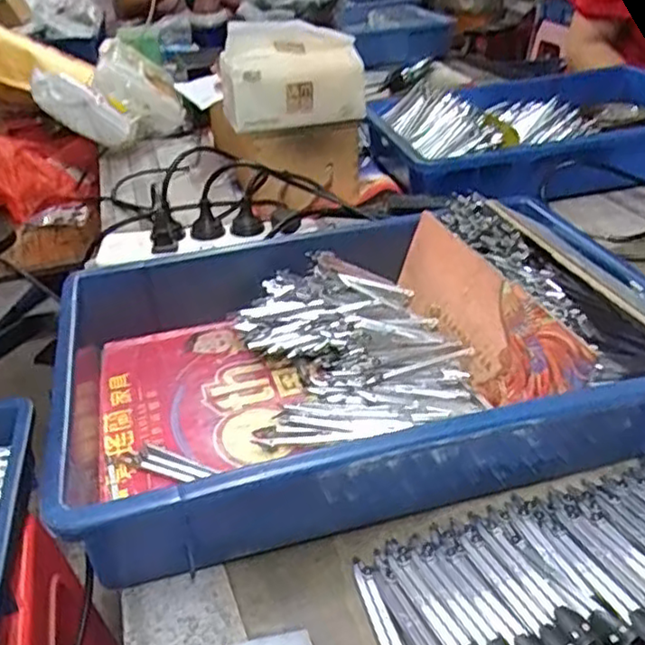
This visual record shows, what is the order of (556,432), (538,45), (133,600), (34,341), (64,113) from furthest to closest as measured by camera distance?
(538,45) → (34,341) → (64,113) → (556,432) → (133,600)

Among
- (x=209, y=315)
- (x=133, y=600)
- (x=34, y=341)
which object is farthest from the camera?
(x=34, y=341)

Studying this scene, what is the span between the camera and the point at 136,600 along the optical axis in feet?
1.25

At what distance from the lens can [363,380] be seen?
0.49m

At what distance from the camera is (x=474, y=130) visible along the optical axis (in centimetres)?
73.7

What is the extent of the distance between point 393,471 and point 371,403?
67 mm

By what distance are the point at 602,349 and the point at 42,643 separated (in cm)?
55.4

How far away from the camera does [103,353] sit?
1.850 ft

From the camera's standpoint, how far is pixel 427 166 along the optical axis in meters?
0.72

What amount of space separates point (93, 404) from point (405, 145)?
445 mm

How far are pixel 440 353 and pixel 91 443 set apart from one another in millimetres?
264

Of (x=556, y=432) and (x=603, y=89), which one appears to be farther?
(x=603, y=89)

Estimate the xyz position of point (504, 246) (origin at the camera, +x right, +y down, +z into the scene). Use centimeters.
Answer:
(13.9, -5.8, 51.9)

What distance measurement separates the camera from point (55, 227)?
1.02 m

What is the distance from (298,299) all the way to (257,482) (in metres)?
0.23

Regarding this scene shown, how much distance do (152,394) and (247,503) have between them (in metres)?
0.19

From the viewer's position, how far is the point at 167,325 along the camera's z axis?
0.59 meters

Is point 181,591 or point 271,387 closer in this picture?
point 181,591

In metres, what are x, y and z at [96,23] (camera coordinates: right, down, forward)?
(-0.473, -0.624, 1.426)

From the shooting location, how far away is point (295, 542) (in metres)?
0.41

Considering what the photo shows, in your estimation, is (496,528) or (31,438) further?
(31,438)

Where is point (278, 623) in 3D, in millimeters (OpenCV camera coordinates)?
(-23, 161, 365)

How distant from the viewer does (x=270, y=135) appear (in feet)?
2.45
